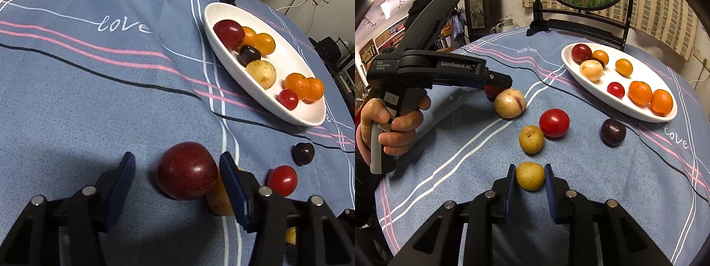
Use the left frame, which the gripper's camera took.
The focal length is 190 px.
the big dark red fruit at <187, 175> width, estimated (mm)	37
